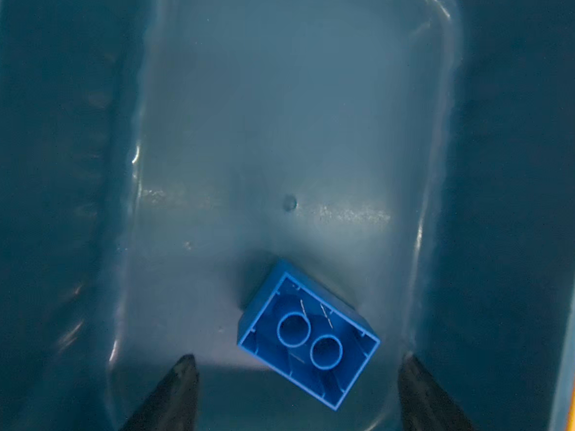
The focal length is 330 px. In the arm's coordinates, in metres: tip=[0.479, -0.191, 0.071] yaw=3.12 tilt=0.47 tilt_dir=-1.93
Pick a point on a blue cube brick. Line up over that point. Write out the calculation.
Blue cube brick: at (300, 330)
Where the gripper would land: (278, 322)
Offset right in the picture: about 0.009 m
Offset up in the picture: about -0.004 m
Picture right, in the arm's axes = (cos(yaw), sin(yaw)) = (cos(3.12), sin(3.12)) = (-1.000, 0.022)
Picture up, in the arm's axes = (-sin(yaw), cos(yaw)) = (-0.022, -1.000)
Move = offset right * picture right + offset up * picture up = 0.009 * (-1.000, 0.022) + (-0.004) * (-0.022, -1.000) = (-0.009, 0.004) m
Target = tip + move = (0.479, -0.191) + (-0.009, 0.004) = (0.470, -0.187) m
Distance to move = sqrt((-0.009)^2 + 0.004^2) = 0.010 m
Lined up before the move (within 0.02 m)? 0.010 < 0.02, so yes
